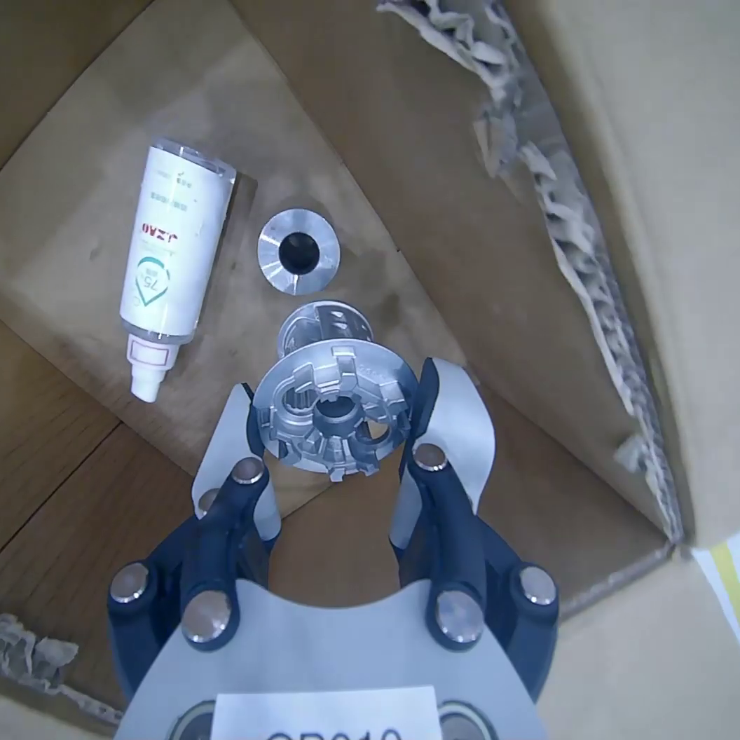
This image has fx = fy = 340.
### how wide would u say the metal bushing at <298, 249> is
Approximately 4.7 cm.

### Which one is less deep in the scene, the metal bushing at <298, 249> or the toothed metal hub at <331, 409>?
The toothed metal hub.

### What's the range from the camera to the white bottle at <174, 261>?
Approximately 17.2 cm.

